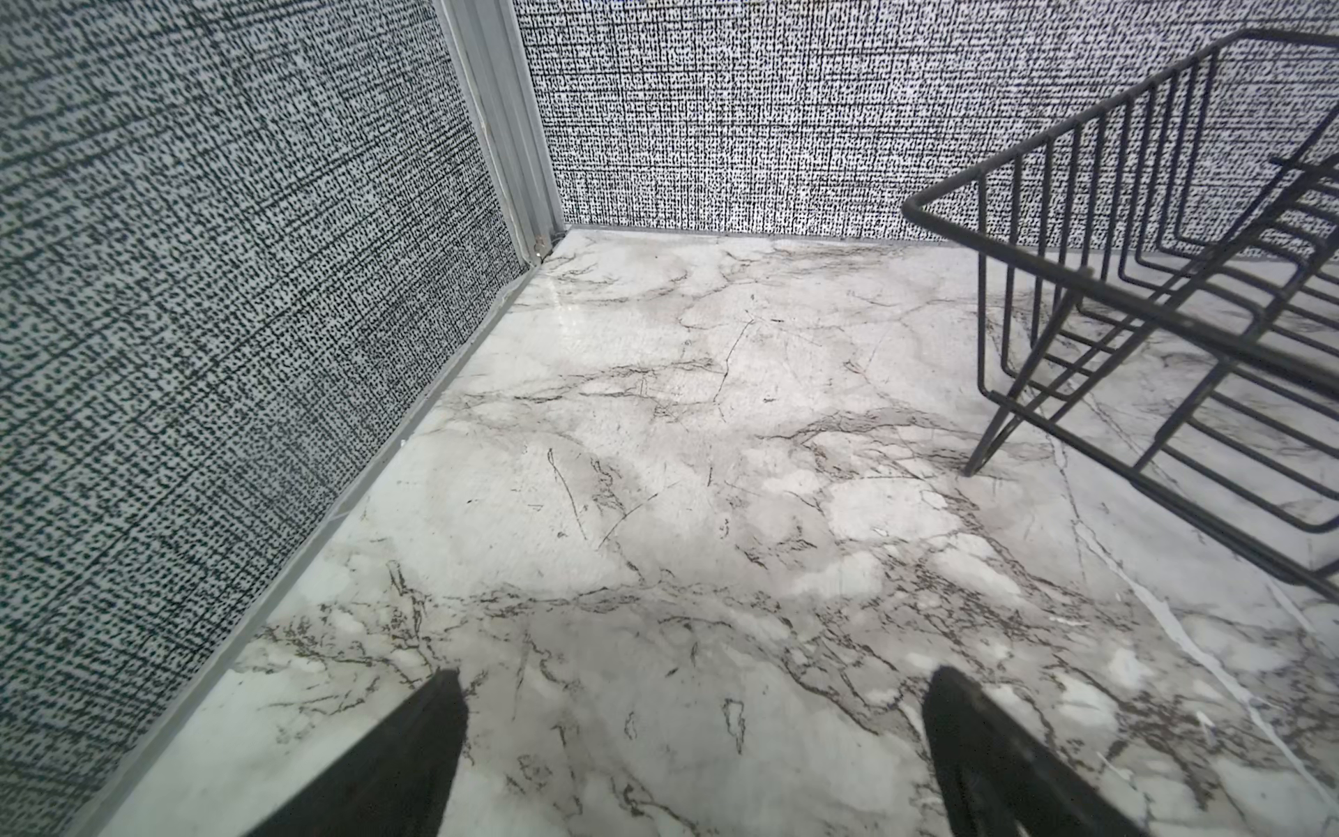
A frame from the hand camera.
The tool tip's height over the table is 89 mm.
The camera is 192 mm above the table.
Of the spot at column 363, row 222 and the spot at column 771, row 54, the spot at column 771, row 54 is higher.
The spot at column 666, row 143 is 49 mm above the table.
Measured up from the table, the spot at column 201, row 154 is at 126 mm.
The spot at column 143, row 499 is 29 mm above the table.
